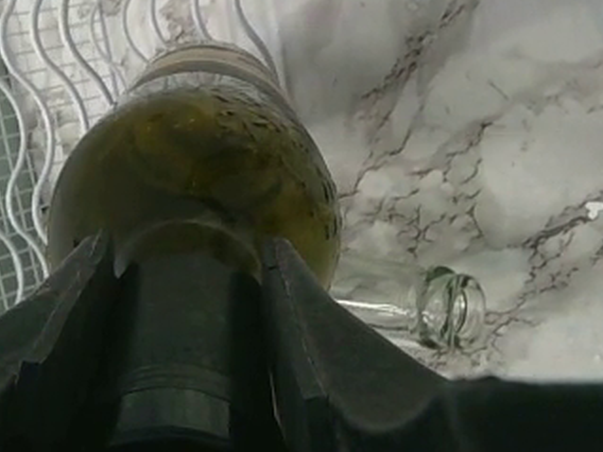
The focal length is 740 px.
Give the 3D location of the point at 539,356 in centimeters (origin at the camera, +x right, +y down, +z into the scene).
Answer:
(9.7, 5.3, 32.4)

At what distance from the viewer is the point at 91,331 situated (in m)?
0.114

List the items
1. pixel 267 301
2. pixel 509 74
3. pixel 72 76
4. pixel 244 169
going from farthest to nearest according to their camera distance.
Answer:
pixel 72 76 → pixel 509 74 → pixel 244 169 → pixel 267 301

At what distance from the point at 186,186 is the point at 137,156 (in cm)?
1.4

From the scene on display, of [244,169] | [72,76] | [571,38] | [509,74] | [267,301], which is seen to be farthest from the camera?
[72,76]

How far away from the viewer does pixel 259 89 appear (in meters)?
0.203

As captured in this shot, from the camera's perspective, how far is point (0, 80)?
628 mm

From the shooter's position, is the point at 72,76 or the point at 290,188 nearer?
the point at 290,188

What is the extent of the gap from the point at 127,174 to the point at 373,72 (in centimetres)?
20.4

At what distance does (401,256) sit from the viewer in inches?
14.34

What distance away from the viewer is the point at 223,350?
0.358 ft

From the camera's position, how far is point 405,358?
0.090 metres

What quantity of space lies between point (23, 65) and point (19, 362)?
2.021 feet

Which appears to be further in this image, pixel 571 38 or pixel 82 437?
pixel 571 38

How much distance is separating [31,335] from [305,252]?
0.285 ft

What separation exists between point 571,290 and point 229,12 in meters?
0.226

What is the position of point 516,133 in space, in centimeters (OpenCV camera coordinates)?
(8.3, -3.7, 29.8)

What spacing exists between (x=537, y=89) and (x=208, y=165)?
0.564 feet

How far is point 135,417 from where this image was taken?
93 mm

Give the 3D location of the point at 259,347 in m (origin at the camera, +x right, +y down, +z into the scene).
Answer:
(-0.007, 0.019, 0.118)

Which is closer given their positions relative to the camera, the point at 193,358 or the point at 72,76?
the point at 193,358

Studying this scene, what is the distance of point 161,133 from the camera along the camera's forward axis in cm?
16.0

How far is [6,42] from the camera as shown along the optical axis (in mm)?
637
